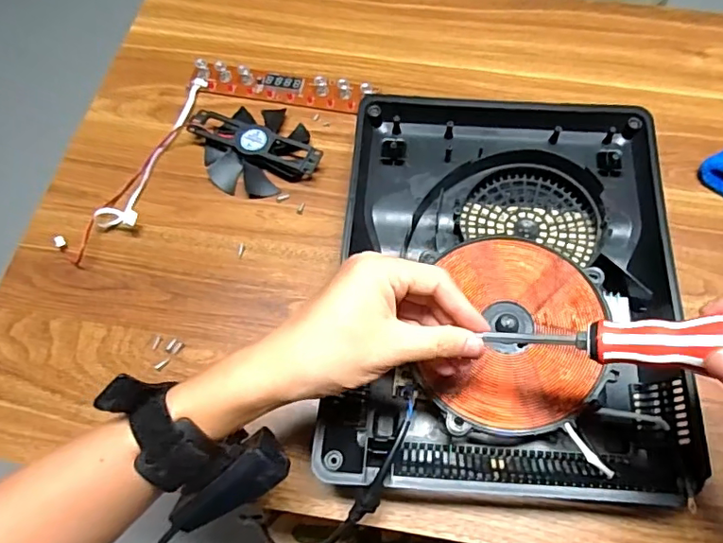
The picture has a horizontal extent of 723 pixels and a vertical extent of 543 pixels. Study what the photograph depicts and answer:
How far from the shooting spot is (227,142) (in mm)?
538

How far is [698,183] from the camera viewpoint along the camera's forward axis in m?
0.499

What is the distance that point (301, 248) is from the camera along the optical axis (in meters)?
0.515

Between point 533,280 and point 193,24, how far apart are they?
49.8 cm

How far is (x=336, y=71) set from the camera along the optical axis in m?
0.588

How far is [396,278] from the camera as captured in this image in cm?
31.1

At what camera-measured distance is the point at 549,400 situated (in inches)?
14.83

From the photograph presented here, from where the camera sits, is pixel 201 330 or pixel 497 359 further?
pixel 201 330

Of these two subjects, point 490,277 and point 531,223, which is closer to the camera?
point 490,277

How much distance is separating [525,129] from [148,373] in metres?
0.408

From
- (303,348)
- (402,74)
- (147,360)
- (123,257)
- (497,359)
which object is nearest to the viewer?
(303,348)

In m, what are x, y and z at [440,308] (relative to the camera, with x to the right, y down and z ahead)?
(0.050, 0.023, 0.327)

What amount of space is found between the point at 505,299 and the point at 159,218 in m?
0.337

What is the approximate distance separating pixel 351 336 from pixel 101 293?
30.7cm

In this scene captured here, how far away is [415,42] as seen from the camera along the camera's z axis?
0.610 m

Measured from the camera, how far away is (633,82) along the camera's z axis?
22.08 inches

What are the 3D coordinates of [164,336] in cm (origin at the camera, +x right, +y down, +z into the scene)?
(-17.1, 5.7, 48.3)

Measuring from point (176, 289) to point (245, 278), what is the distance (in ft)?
0.201

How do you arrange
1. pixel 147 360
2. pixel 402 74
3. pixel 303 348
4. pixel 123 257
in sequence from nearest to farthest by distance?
pixel 303 348 < pixel 147 360 < pixel 123 257 < pixel 402 74

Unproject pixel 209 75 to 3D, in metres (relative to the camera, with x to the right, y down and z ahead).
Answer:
(-0.164, -0.213, 0.593)

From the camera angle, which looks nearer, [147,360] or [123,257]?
[147,360]

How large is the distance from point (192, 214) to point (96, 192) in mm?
101

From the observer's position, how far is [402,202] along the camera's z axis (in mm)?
484
